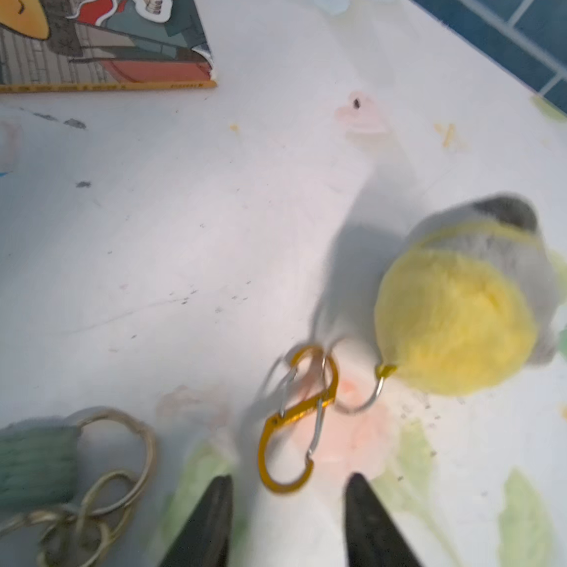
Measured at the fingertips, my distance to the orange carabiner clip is 4 cm.
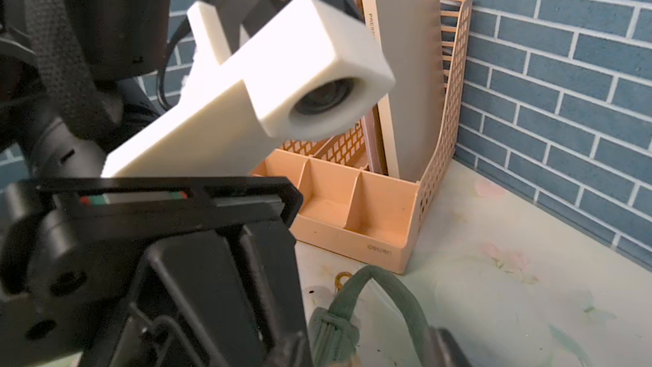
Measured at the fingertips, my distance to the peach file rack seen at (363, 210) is 44 cm.
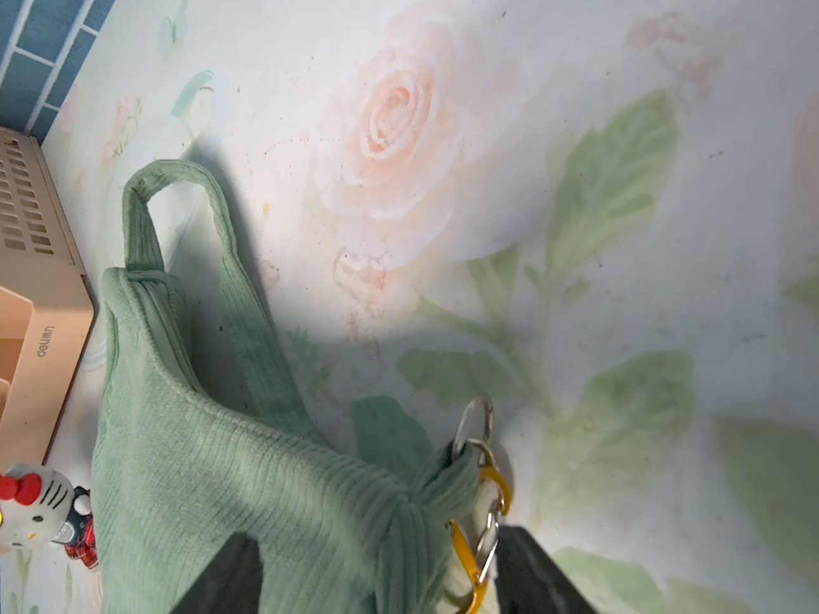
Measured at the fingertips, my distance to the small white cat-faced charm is 30 cm.
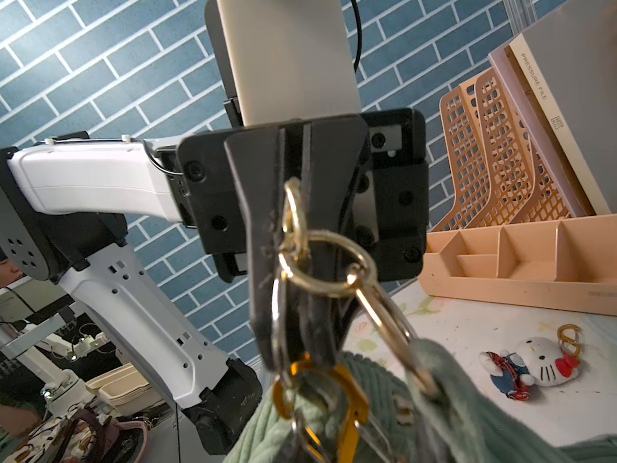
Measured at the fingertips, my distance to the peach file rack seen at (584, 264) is 44 cm.
